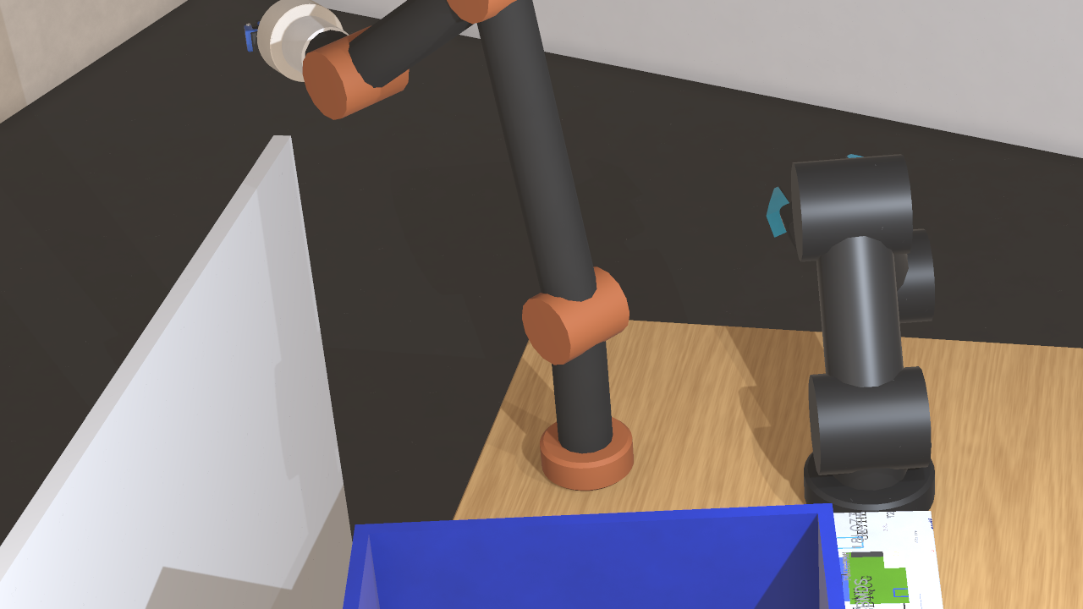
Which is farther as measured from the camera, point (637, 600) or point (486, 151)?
point (486, 151)

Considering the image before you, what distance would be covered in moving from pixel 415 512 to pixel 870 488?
4.837ft

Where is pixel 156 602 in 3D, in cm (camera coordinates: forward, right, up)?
(234.3, -37.7, -29.2)

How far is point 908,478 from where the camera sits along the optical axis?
231.4 centimetres

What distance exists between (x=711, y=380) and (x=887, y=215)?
13.90 inches

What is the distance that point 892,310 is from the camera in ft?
7.499

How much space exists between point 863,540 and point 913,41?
2.438 m

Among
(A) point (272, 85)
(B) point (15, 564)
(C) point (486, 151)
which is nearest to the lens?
(B) point (15, 564)

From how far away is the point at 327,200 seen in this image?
4523 millimetres

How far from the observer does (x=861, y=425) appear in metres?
2.256

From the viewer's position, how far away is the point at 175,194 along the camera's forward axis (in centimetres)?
458.8

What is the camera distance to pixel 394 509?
368.9cm

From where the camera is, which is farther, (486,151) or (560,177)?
(486,151)

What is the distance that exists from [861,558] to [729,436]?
1.001ft

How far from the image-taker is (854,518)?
87.92 inches

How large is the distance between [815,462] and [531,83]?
1.529 ft

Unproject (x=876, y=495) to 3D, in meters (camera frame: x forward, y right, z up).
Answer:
(2.296, 0.321, -0.183)

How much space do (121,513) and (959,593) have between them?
78.6cm

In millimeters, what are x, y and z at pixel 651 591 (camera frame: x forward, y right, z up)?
(2029, 94, -244)

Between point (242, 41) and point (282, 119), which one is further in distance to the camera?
point (242, 41)

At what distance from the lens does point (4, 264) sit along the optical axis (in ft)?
14.478

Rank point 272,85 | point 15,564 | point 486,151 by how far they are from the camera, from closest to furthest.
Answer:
point 15,564 → point 486,151 → point 272,85

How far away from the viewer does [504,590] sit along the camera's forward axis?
6.668 feet
